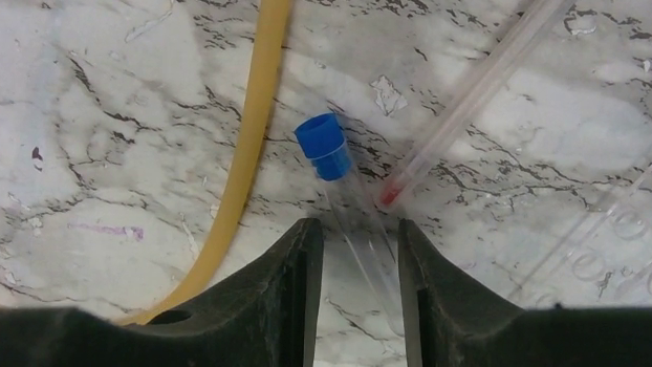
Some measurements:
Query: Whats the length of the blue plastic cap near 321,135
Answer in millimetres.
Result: 19 mm.
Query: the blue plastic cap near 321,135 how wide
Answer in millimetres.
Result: 12 mm.
